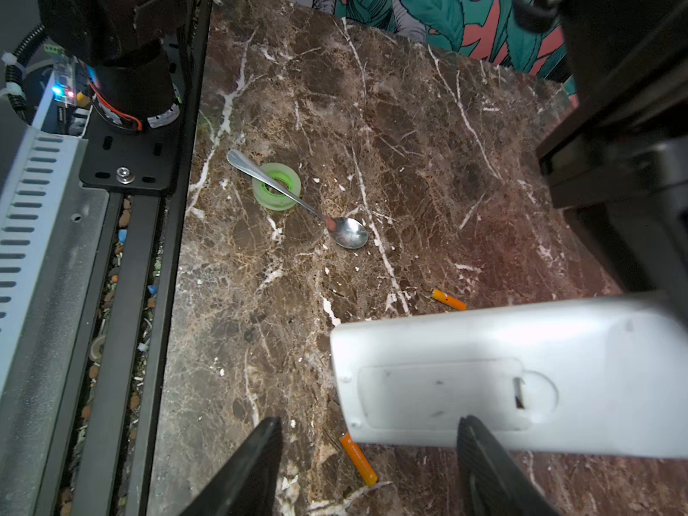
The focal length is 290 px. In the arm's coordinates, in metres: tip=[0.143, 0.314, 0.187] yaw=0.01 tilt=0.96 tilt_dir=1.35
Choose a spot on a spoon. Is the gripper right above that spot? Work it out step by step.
Spoon: pixel (346, 230)
Where the gripper would land: (343, 430)
Gap right in the image ~ 0.031 m
Gap up in the image ~ 0.174 m
Image right, in the arm's axes = (cos(yaw), sin(yaw)) = (cos(0.01), sin(0.01)) = (1.000, 0.010)
Image up, in the arm's axes = (-sin(yaw), cos(yaw)) = (-0.010, 1.000)
Move = gap right * image right + gap up * image up = 0.031 * (1.000, 0.010) + 0.174 * (-0.010, 1.000) = (0.029, 0.174) m
Goal = tip + move = (0.143, 0.314) + (0.029, 0.174) = (0.172, 0.488) m
Distance to move = sqrt(0.029**2 + 0.174**2) = 0.176 m
Lined up (within 0.02 m)? 0.176 >= 0.02, so no
